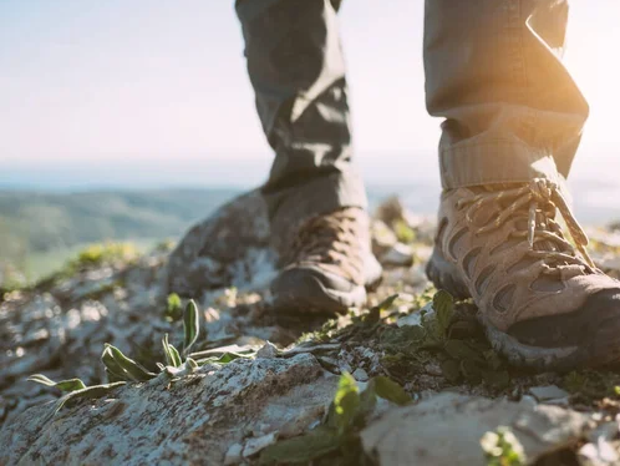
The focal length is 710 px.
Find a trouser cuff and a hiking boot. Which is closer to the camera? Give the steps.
Trouser cuff: pixel (494, 162), depth ≈ 76.7 cm
Hiking boot: pixel (534, 279), depth ≈ 69.0 cm
Compare the depths: 69.0 < 76.7
Closer to the camera: hiking boot
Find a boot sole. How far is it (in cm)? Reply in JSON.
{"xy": [560, 358], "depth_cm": 64.6}
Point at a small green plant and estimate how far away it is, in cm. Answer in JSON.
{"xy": [138, 370], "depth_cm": 77.5}
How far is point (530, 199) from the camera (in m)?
0.750
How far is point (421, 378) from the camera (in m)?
0.695
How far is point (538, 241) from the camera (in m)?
0.727
